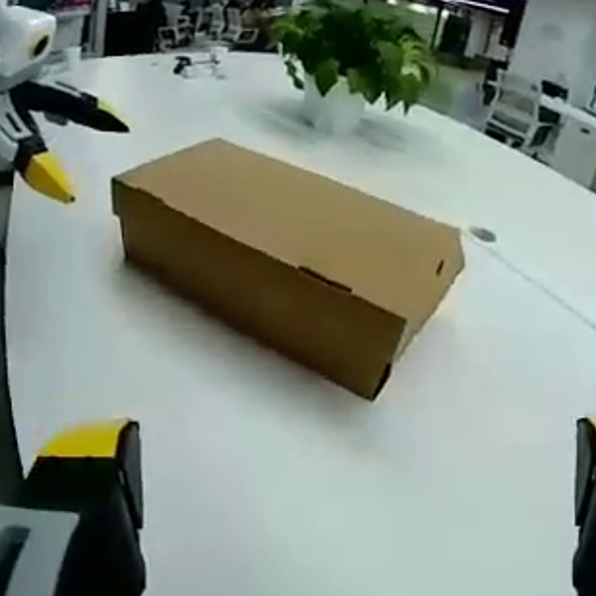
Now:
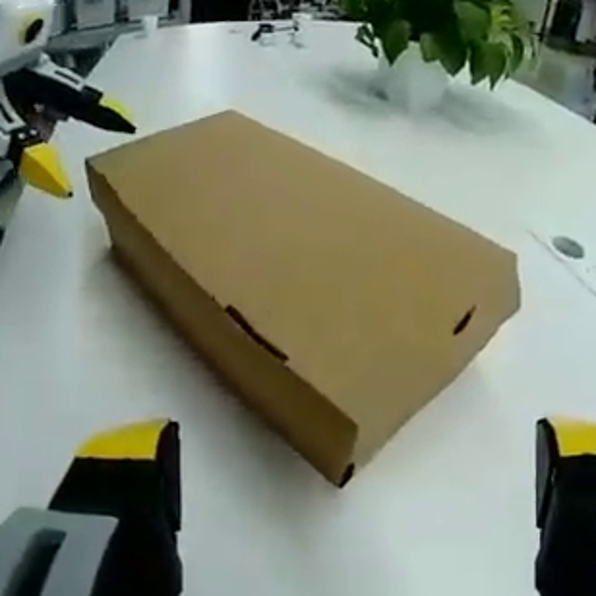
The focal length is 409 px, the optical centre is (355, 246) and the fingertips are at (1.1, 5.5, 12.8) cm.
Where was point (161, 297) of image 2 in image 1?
[193, 287]
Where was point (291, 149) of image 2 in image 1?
[275, 164]
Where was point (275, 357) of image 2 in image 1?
[342, 295]
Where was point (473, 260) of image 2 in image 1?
[429, 233]
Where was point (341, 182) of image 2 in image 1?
[321, 185]
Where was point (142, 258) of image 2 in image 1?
[177, 252]
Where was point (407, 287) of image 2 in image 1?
[401, 250]
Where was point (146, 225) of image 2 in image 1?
[191, 217]
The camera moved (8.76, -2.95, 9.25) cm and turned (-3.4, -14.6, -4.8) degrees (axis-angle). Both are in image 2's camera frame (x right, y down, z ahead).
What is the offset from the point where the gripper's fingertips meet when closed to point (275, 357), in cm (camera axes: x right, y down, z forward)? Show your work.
Same point in image 1: (342, 295)
Lens distortion: small
Corrected for the turn = (342, 295) rotated by (3.4, 14.6, 4.8) degrees = (444, 274)
Disparity in x = 444 - 275 = 169 px
Pixels from centre = 444 - 355 = 89 px
Depth = (focal length * move right - pixels from centre * move ahead) / disparity = (409 * 8.76 - 89 * 9.25) / 169 = (3582.84 - 823.25) / 169 = 2759.59 / 169 = 16.3 cm
Right of the camera: about -3.3 cm
Down from the camera: about 4.6 cm
Offset = (right, down, depth) - fingertips = (-3.3, 4.6, 16.3) - (1.1, 5.5, 12.8) = (-4.4, -0.9, 3.5) cm
If I closed now, would that point be between the fingertips? no
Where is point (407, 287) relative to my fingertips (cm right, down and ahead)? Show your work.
Same point in image 1: (401, 250)
Lens distortion: small
Corrected for the turn = (401, 250) rotated by (3.4, 14.6, 4.8) degrees = (513, 234)
Disparity in x = 513 - 407 = 106 px
Pixels from centre = 513 - 355 = 158 px
Depth = (focal length * move right - pixels from centre * move ahead) / disparity = (409 * 8.76 - 158 * 9.25) / 106 = (3582.84 - 1461.5) / 106 = 2121.34 / 106 = 20.0 cm
Right of the camera = (x - centre x) * depth / focal length = (407 - 355) * 20.0 / 409 = 2.5 cm
Down from the camera = (y - centre y) * depth / focal length = (287 - 246) * 20.0 / 409 = 2.0 cm
Offset = (right, down, depth) - fingertips = (2.5, 2.0, 20.0) - (1.1, 5.5, 12.8) = (1.4, -3.5, 7.2) cm
If I closed now, would that point be between the fingertips? no
